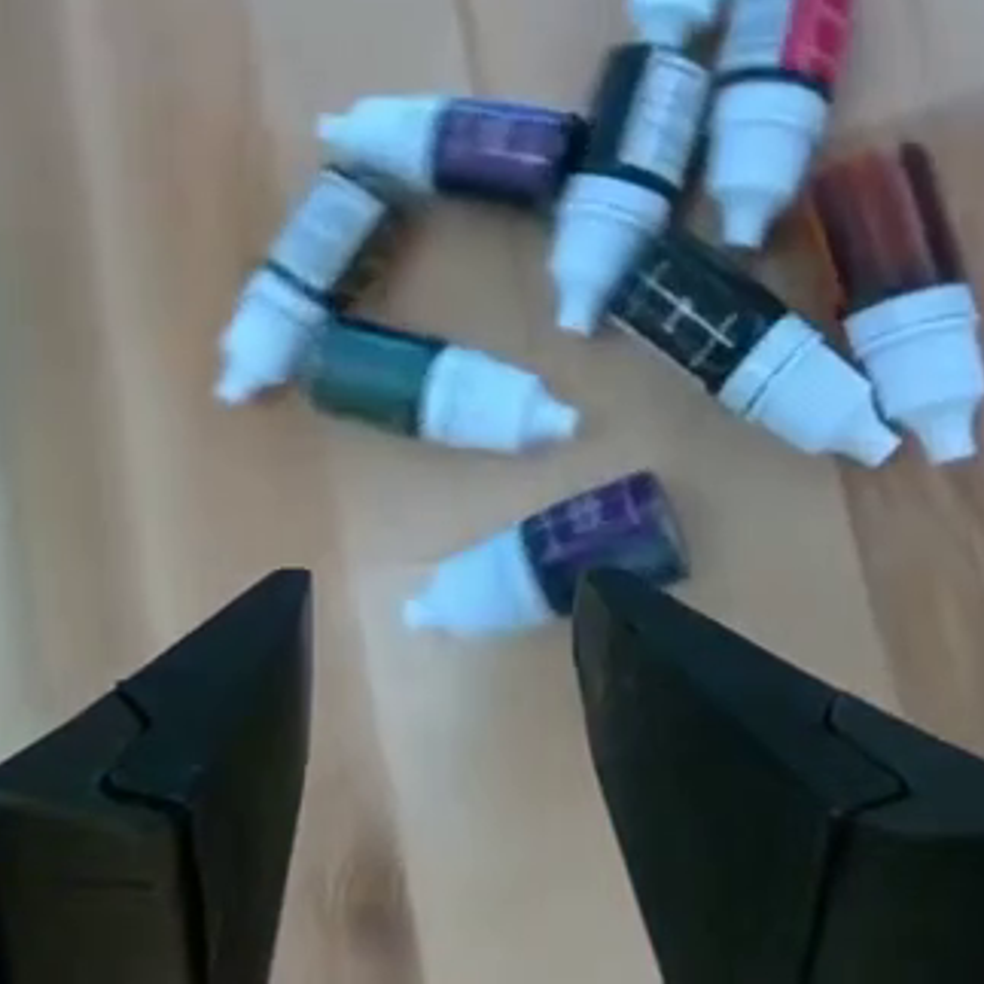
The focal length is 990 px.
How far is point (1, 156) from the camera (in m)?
0.233
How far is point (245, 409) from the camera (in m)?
0.203
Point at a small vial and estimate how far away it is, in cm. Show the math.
Pixel: (498, 589)
Endpoints: (405, 622), (673, 521)
Size in pixels = √((673 - 405)² + (622 - 521)²) = 286 px
Physical size ≈ 4.9 cm
Distance = focal length × physical size / size in pixels = 990 × 4.9 / 286 = 17.0 cm
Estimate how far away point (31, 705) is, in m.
0.214
